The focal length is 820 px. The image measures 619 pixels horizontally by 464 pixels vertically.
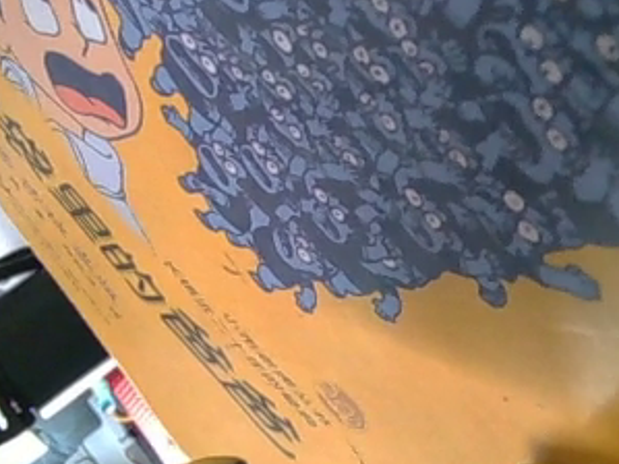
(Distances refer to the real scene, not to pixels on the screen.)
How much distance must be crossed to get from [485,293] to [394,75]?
26mm

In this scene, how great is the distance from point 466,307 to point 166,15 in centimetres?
4.9

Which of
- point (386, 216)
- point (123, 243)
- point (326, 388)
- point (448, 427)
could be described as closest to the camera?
point (386, 216)

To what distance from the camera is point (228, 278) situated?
13.3 centimetres

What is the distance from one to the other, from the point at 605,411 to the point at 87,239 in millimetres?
119

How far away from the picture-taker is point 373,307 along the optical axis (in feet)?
0.34

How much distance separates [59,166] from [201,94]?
0.07 metres

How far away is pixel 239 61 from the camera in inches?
3.64

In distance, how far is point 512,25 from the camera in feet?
0.20

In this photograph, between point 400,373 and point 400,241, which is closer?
point 400,241

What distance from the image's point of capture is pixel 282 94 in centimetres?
9.1

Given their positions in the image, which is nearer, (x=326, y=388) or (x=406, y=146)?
(x=406, y=146)

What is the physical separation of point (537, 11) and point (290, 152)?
43 millimetres

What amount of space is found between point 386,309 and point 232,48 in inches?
1.46

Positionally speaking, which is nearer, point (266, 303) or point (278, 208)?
point (278, 208)

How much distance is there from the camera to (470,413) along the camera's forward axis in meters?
0.10

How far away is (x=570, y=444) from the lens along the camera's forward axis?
0.296 ft

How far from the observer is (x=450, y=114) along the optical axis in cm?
7.3

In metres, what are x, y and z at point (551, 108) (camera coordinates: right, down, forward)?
(0.019, -0.010, 0.063)

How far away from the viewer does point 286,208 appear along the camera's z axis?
10.5 centimetres

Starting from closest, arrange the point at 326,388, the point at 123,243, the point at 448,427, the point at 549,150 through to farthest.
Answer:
the point at 549,150 < the point at 448,427 < the point at 326,388 < the point at 123,243

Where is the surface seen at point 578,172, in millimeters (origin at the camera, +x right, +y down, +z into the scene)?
(22, -5, 66)

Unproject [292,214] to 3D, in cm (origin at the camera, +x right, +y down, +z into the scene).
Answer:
(-0.2, -0.2, 10.4)
